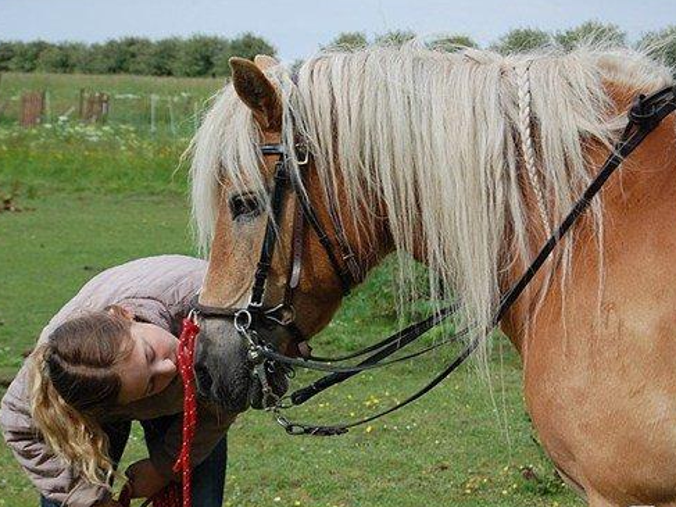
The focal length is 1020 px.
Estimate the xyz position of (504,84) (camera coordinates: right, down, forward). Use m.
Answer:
(0.48, -0.48, 2.92)

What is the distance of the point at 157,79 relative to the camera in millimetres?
34016

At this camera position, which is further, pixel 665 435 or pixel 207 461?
pixel 207 461

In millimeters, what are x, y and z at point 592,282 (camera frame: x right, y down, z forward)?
(656, 75, 2627)

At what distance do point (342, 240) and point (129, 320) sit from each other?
872 millimetres

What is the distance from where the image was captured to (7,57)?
36.0 m

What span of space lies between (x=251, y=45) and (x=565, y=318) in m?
16.7

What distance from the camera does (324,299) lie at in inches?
124

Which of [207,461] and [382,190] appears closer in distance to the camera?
[382,190]

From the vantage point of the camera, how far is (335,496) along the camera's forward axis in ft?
19.7

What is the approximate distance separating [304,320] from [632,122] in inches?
44.6

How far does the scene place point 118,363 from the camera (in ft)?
10.7

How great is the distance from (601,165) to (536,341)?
0.50 meters

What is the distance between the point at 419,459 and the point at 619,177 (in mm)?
4183

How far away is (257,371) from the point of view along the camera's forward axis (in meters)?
3.09

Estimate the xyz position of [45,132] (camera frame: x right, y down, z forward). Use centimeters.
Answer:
(-714, -295, 2478)

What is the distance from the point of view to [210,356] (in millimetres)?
3057

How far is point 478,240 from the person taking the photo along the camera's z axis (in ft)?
9.34

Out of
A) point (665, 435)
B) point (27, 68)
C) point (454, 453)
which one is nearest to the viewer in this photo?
point (665, 435)

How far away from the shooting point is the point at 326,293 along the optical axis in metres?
3.14

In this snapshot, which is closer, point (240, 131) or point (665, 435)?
point (665, 435)

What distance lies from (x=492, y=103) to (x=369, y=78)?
0.38m

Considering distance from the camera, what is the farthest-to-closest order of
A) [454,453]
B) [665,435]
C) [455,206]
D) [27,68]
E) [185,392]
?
[27,68] → [454,453] → [185,392] → [455,206] → [665,435]
